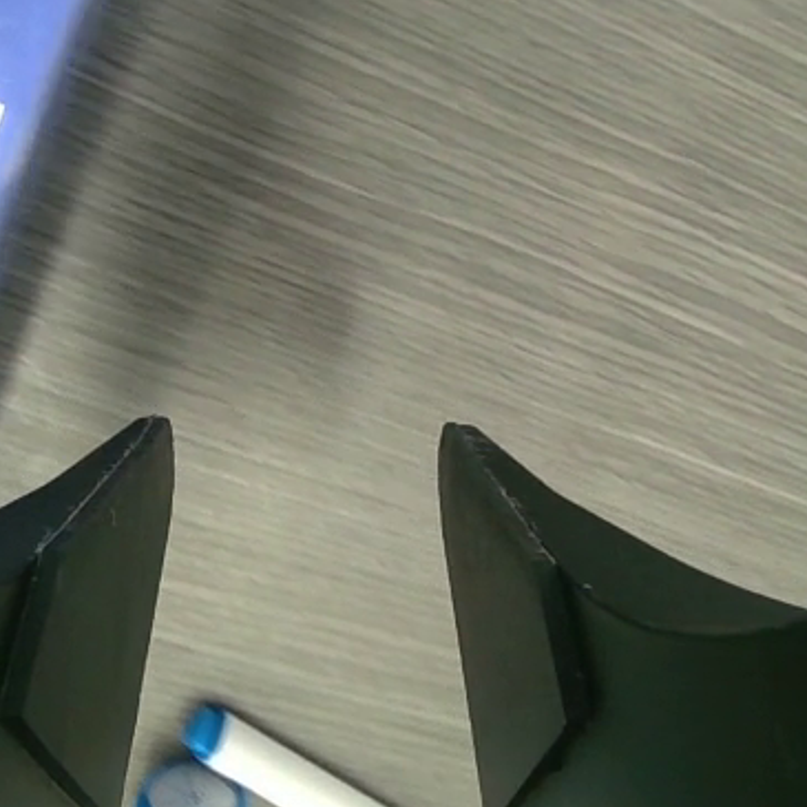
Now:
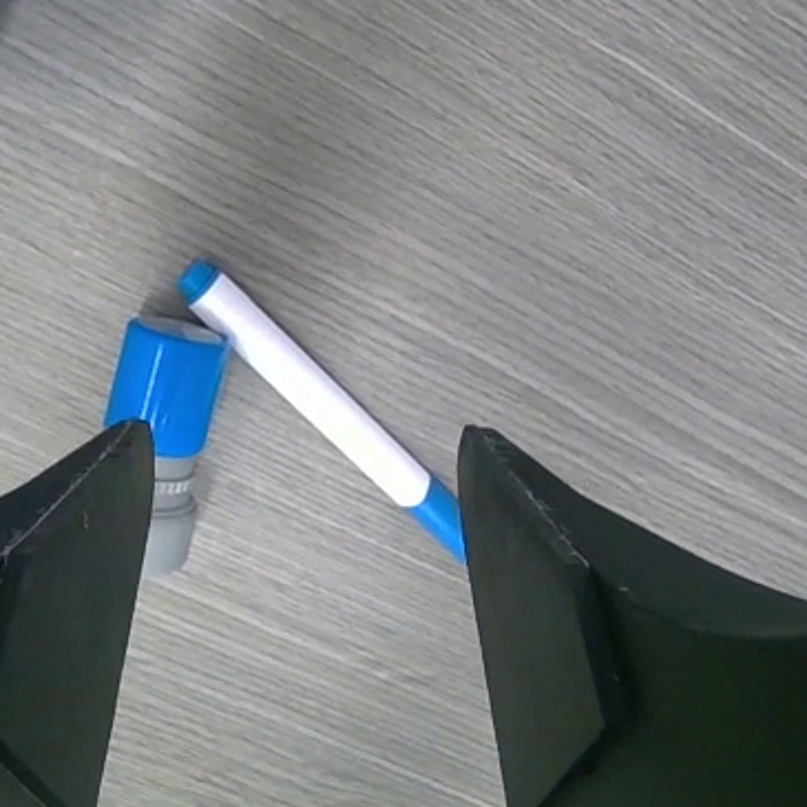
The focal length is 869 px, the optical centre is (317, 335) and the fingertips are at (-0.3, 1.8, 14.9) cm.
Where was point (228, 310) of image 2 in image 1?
[239, 752]
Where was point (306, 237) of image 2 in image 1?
[314, 661]
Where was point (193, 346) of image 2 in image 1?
out of view
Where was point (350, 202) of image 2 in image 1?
[356, 621]
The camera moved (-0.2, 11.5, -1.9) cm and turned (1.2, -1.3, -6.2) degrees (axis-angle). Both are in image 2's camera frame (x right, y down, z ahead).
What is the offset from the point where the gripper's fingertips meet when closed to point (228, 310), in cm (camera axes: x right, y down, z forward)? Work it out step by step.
In image 1: (239, 752)
Lens distortion: small
Corrected for the turn = (239, 752) rotated by (-1.2, 1.3, 6.2) degrees = (212, 764)
Disparity in y = 764 - 310 = 454 px
Pixels from centre = 764 - 335 = 429 px
Depth = (focal length · move down - pixels from centre · move ahead) / disparity = (869 · 11.5 - 429 · (-1.9)) / 454 = (9993.5 - (-815.1)) / 454 = 10808.6 / 454 = 23.8 cm
Right of the camera = (x - centre x) · depth / focal length = (228 - 317) · 23.8 / 869 = -2.4 cm
Down from the camera = (y - centre y) · depth / focal length = (310 - 335) · 23.8 / 869 = -0.7 cm
From the fingertips = (right, down, depth) - fingertips = (-2.4, -0.7, 23.8) - (-0.3, 1.8, 14.9) = (-2.1, -2.5, 8.9) cm
Would closing now pinch that exact spot? no
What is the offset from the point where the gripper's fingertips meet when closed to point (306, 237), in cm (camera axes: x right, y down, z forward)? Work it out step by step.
In image 1: (314, 661)
Lens distortion: small
Corrected for the turn = (314, 661) rotated by (-1.2, 1.3, 6.2) degrees = (297, 681)
Disparity in y = 681 - 237 = 444 px
Pixels from centre = 681 - 335 = 346 px
Depth = (focal length · move down - pixels from centre · move ahead) / disparity = (869 · 11.5 - 346 · (-1.9)) / 444 = (9993.5 - (-657.4)) / 444 = 10650.9 / 444 = 24.0 cm
Right of the camera = (x - centre x) · depth / focal length = (306 - 317) · 24.0 / 869 = -0.3 cm
Down from the camera = (y - centre y) · depth / focal length = (237 - 335) · 24.0 / 869 = -2.7 cm
From the fingertips = (right, down, depth) - fingertips = (-0.3, -2.7, 24.0) - (-0.3, 1.8, 14.9) = (0.0, -4.5, 9.1) cm
Would closing now pinch that exact spot? no
